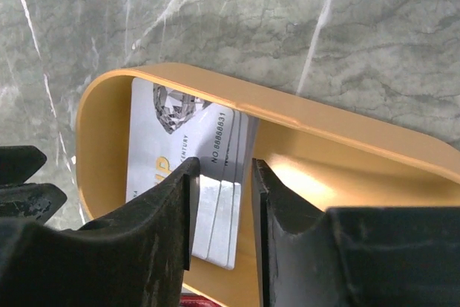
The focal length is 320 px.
how far sideways is the white VIP-printed credit card from the tool tip
Measure in m.
left by 0.020m

how far ahead of the gripper tips is the white VIP-printed credit card along its axis
Measure in m.
approx. 0.013m

